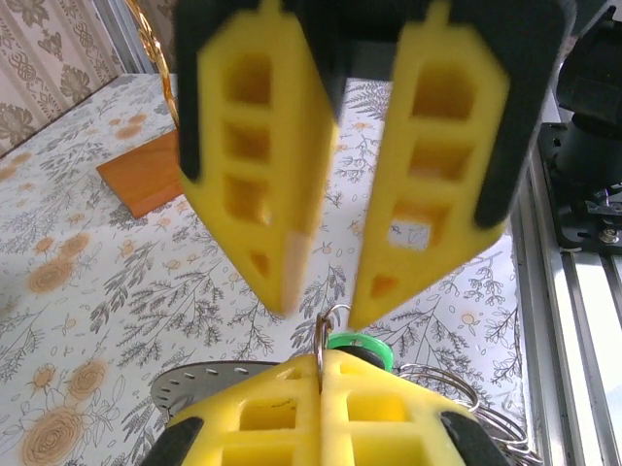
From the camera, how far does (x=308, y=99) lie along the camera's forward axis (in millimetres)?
78

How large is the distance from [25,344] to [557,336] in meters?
0.429

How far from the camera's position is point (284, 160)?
2.97 inches

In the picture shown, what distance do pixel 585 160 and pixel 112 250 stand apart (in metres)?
0.469

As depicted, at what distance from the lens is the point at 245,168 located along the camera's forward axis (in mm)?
78

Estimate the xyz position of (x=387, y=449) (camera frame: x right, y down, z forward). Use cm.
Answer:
(1.2, 3.5, 6.0)

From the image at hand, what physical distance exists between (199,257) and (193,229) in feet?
0.145

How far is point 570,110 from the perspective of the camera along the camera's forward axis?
1.056 ft

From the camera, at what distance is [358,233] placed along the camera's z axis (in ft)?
1.211

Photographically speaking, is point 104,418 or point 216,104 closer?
point 216,104

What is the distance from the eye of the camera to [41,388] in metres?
0.291

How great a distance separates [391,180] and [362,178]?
14.30 inches

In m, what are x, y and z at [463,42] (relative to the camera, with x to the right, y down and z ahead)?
(0.025, -0.032, 0.062)

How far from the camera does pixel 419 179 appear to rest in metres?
0.071

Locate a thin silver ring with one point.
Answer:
(320, 335)

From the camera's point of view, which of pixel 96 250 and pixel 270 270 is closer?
pixel 270 270

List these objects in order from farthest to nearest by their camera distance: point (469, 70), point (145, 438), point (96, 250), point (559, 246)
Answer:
1. point (96, 250)
2. point (559, 246)
3. point (145, 438)
4. point (469, 70)

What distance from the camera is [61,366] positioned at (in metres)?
0.303
